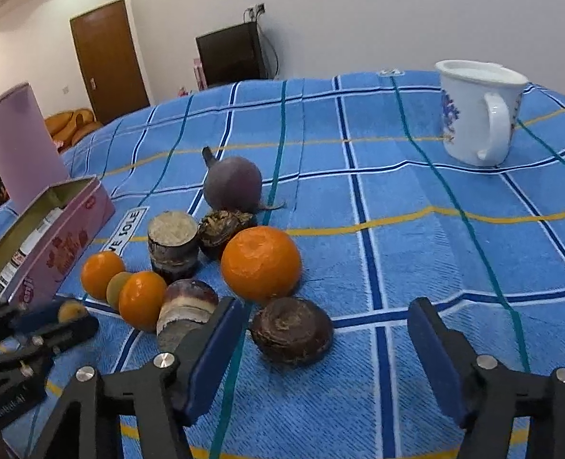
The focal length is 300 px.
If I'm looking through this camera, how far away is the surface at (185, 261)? Approx. 19.6cm.
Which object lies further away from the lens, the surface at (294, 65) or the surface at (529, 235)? The surface at (294, 65).
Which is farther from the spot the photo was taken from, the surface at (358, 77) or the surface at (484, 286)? The surface at (358, 77).
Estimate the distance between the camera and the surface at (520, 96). Approx. 18.4cm.
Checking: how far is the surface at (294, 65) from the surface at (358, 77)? Approx. 146.2cm.
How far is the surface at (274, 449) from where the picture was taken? Approx. 10.6cm.
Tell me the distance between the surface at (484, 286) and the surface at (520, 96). Approx. 19.4cm.
